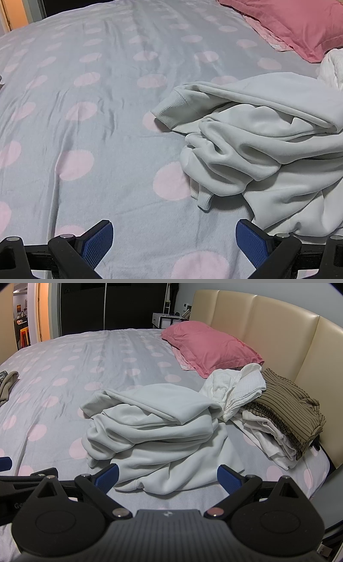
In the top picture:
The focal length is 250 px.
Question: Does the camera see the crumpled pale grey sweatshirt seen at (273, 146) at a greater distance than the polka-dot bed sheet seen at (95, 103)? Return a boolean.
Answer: false

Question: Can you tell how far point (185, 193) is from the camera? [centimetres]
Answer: That's 34.1 centimeters.

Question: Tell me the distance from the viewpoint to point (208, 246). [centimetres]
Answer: It's about 28.0 centimeters away.

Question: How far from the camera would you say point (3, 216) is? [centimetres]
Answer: It's 31.8 centimeters away.

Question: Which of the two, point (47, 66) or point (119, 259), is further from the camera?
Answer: Point (47, 66), I'd say.

